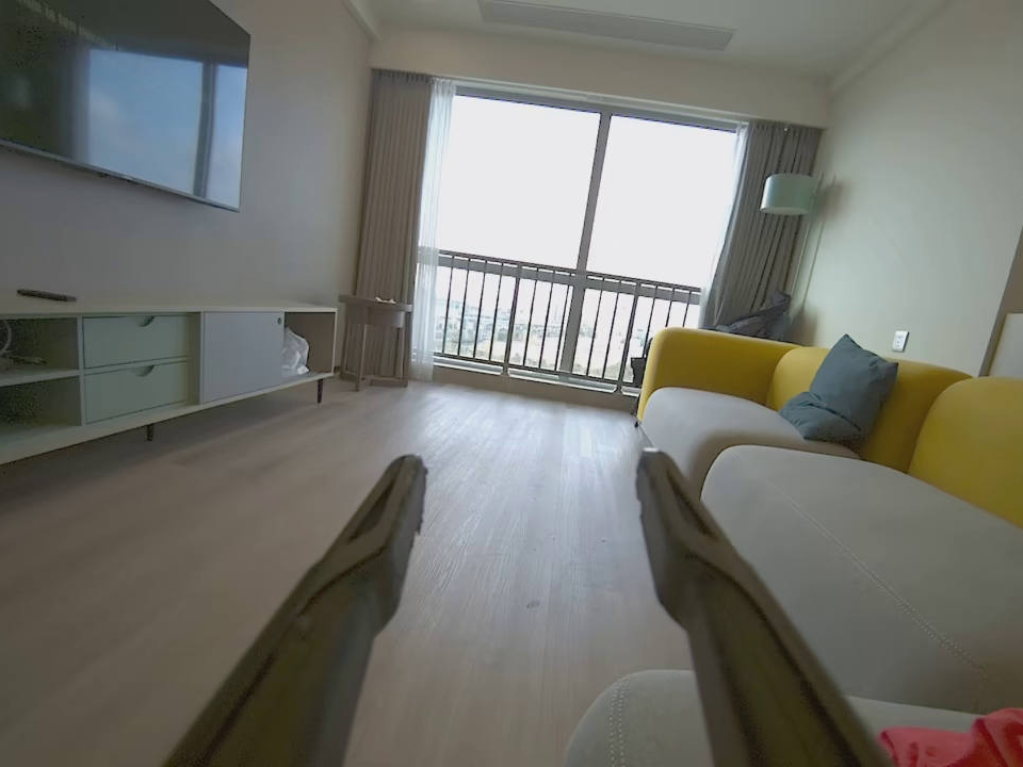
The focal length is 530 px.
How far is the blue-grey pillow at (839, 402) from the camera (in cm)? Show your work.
True span ≈ 34.3 cm
Endpoints: (809, 439), (880, 356)
Span in pixels = √((880 - 809)² + (439 - 356)²) = 109 px
Distance = focal length × true span / span in pixels = 530 × 34.3 / 109 = 166.8 cm
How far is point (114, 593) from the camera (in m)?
1.03
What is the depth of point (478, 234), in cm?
377.1
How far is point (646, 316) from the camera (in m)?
3.77
